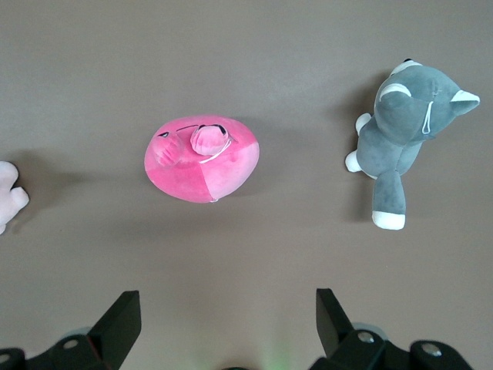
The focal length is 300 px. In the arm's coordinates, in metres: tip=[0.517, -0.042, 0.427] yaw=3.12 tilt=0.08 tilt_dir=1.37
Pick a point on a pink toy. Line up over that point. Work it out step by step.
Pink toy: pixel (201, 157)
Where the gripper would land: (242, 182)
Error right in the image ≈ -0.057 m
Error up in the image ≈ 0.050 m
Image right, in the arm's axes = (cos(yaw), sin(yaw)) = (cos(3.12), sin(3.12)) = (-1.000, 0.022)
Image up, in the arm's axes = (-sin(yaw), cos(yaw)) = (-0.022, -1.000)
Move = error right × image right + error up × image up = -0.057 × (-1.000, 0.022) + 0.050 × (-0.022, -1.000) = (0.056, -0.051) m
Goal = tip + move = (0.517, -0.042) + (0.056, -0.051) = (0.573, -0.093) m
Length of the move = √(0.056² + (-0.051)²) = 0.076 m
Already lined up (within 0.02 m)? 0.076 ≥ 0.02, so no
